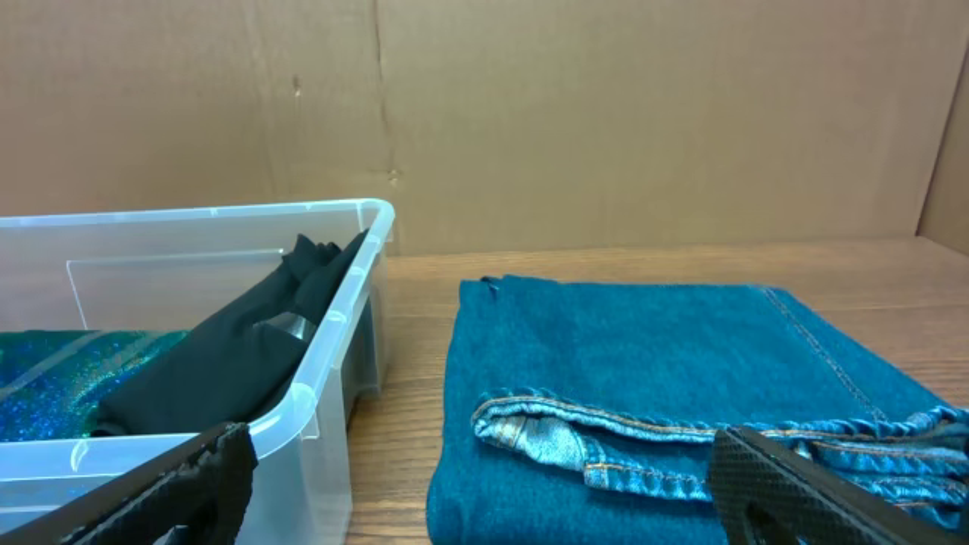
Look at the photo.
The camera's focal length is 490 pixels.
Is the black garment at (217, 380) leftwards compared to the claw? yep
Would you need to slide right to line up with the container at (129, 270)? nope
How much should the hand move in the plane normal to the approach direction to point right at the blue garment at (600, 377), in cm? 7.8 cm right; 12.8 cm down
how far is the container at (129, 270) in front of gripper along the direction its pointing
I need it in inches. around 12.2 in
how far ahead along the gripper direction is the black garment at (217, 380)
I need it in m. around 0.159 m
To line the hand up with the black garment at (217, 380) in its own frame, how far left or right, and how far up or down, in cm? 15.4 cm left; 10.5 cm down
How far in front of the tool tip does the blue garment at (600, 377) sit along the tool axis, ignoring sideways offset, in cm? around 19.5 cm
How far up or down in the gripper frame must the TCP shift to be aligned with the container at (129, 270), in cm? 10.4 cm down
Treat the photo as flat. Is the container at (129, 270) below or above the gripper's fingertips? above
